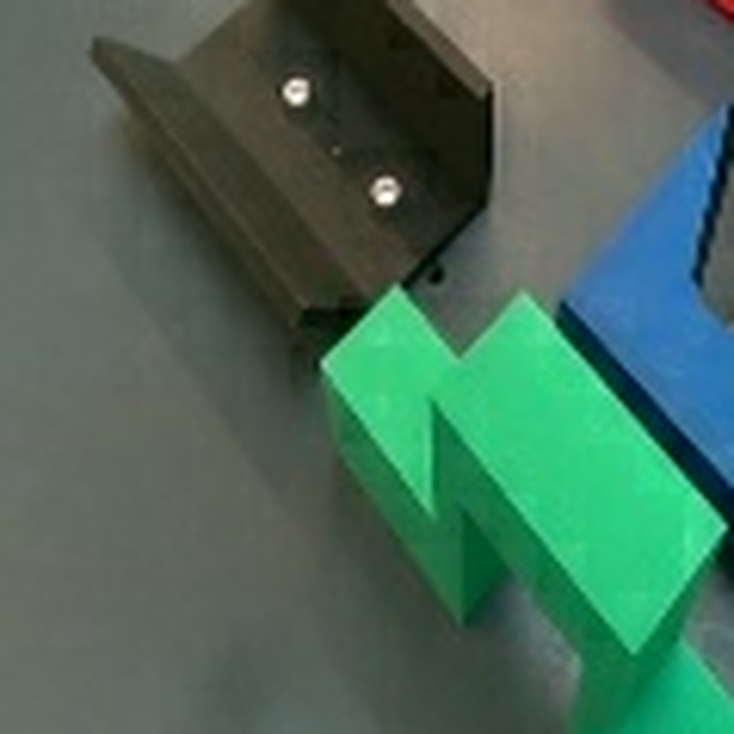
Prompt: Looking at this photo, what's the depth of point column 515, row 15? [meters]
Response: 0.385 m

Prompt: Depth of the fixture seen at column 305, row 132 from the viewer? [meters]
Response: 0.363 m

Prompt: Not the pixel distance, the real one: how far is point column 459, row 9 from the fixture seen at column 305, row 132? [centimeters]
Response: 8.0 cm

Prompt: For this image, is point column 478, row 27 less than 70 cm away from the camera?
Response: yes

